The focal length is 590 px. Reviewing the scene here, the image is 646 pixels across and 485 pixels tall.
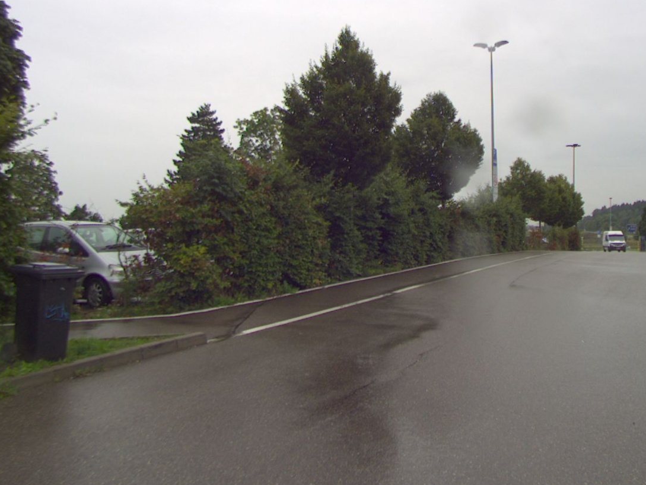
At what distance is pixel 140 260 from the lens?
1044 cm

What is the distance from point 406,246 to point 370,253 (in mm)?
2155

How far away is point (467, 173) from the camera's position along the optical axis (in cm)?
2144

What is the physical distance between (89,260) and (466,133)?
15125mm

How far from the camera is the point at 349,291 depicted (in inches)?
475

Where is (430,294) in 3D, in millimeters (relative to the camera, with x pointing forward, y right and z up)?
(11439, 2114, -983)

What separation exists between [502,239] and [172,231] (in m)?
20.9

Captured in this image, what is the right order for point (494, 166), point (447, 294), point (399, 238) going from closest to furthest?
point (447, 294) → point (399, 238) → point (494, 166)

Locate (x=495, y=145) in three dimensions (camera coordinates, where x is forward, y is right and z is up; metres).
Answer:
(29.57, 8.83, 4.77)

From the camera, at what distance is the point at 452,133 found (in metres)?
21.2

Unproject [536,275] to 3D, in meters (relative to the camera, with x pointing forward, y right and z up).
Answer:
(14.96, 5.53, -0.83)

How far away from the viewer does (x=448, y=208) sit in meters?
22.1

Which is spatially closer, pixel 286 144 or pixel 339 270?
pixel 339 270

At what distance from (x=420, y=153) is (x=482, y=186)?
1041cm

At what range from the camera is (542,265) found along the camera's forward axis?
18.4 m

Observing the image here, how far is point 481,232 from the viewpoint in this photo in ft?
82.4

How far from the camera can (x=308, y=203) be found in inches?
514

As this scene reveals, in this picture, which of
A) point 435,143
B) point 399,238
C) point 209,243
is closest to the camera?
point 209,243

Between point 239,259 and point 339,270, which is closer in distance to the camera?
point 239,259

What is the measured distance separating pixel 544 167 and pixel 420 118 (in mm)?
21708

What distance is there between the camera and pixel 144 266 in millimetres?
10471

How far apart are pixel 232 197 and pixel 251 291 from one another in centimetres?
177

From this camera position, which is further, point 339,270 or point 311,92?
point 311,92
